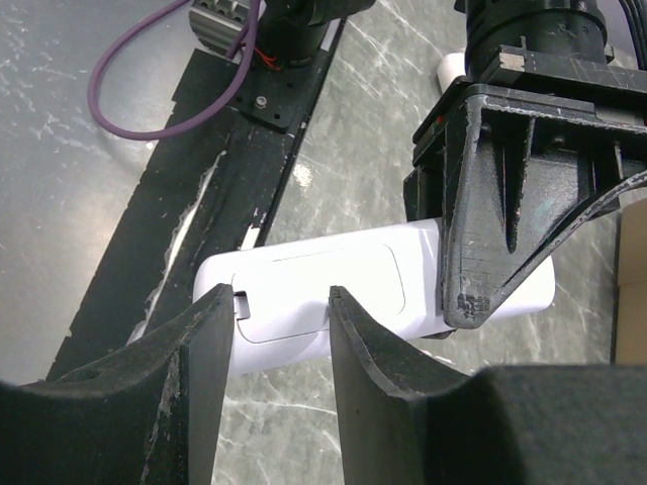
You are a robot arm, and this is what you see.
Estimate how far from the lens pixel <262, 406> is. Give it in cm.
approximately 37.3 cm
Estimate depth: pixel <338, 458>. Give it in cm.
approximately 38.2 cm
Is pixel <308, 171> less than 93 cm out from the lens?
yes
